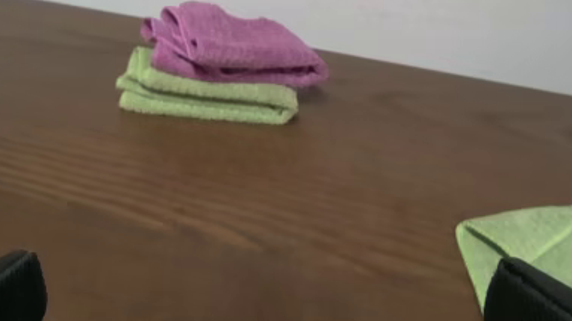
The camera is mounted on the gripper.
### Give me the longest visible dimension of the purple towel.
Around 7 inches, longest side.

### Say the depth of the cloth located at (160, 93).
The depth is 17 inches.

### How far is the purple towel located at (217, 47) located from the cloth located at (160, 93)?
About 3 inches, straight-line.

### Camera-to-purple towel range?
The camera is 17 inches from the purple towel.

